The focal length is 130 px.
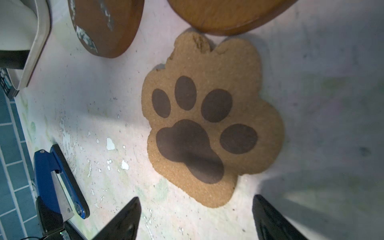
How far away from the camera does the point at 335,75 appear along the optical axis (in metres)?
0.069

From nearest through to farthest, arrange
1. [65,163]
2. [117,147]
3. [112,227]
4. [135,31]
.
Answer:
[112,227] → [135,31] → [117,147] → [65,163]

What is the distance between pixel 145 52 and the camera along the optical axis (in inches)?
4.96

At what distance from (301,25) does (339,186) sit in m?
0.085

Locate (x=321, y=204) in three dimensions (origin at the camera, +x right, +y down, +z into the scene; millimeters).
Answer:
(75, 44, 81)

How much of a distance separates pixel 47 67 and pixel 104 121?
7.03 inches

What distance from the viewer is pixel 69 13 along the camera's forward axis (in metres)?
0.153

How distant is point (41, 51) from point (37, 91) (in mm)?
103

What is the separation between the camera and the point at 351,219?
75 millimetres

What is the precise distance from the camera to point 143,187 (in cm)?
16.5

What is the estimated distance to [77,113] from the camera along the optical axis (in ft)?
0.706

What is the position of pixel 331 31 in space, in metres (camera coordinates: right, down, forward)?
(0.067, -0.043, 0.067)

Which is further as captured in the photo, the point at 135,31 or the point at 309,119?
the point at 135,31

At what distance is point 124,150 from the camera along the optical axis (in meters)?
0.170

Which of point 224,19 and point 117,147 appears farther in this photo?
point 117,147

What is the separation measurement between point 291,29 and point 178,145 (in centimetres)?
10.5

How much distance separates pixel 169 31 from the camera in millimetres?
110
